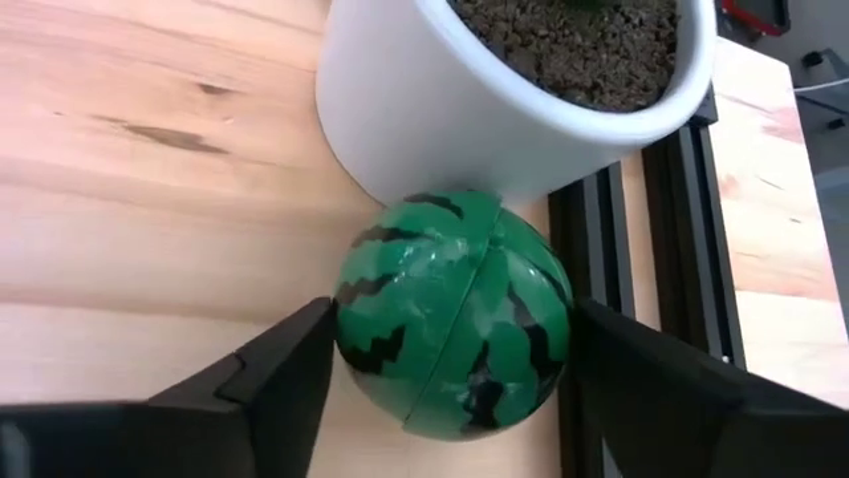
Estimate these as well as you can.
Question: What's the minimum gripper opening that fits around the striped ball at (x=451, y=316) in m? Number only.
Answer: 0.057

